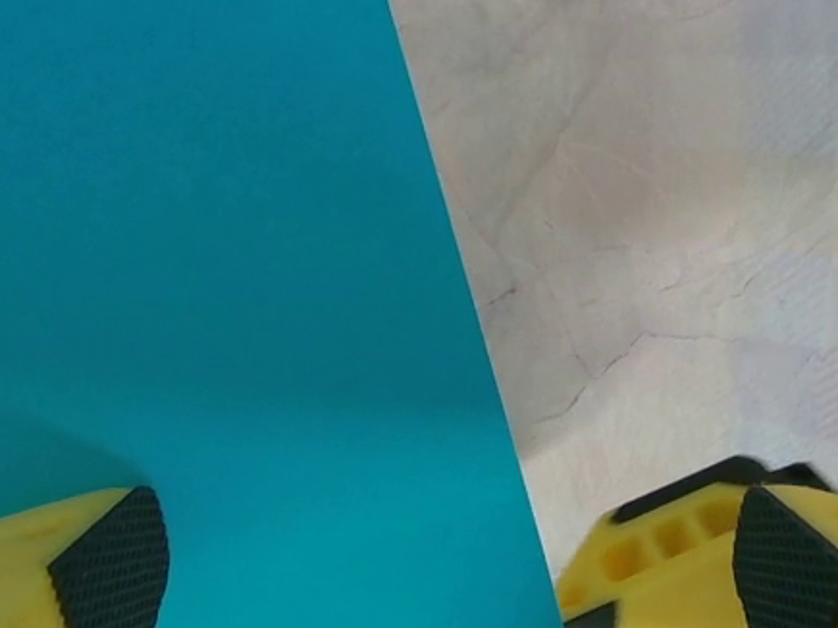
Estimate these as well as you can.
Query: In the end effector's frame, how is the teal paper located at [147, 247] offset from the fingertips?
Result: left by 3.6 centimetres; up by 3.2 centimetres; forward by 1.4 centimetres
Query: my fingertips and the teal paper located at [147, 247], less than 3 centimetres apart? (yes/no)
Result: no
